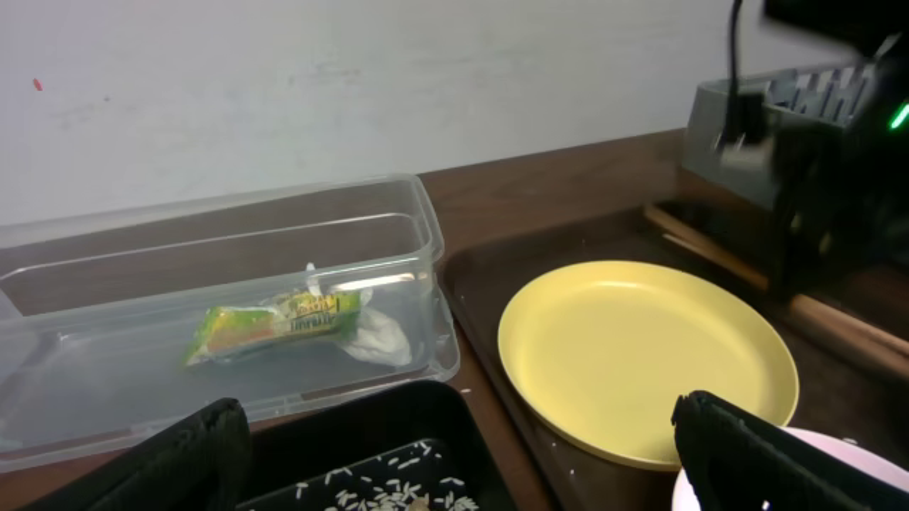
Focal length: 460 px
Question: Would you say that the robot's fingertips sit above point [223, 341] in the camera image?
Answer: no

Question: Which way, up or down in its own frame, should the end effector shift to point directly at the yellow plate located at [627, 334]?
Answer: down

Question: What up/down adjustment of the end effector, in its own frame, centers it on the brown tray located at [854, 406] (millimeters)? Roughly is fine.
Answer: 131 mm down

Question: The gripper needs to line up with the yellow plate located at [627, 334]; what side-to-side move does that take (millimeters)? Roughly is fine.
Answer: 124 mm to the right

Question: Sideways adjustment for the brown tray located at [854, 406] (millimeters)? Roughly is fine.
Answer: 240 mm to the right

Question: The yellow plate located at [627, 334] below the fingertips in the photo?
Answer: no

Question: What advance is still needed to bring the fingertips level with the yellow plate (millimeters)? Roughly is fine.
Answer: 208 mm

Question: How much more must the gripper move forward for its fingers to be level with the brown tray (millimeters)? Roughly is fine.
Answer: 138 mm

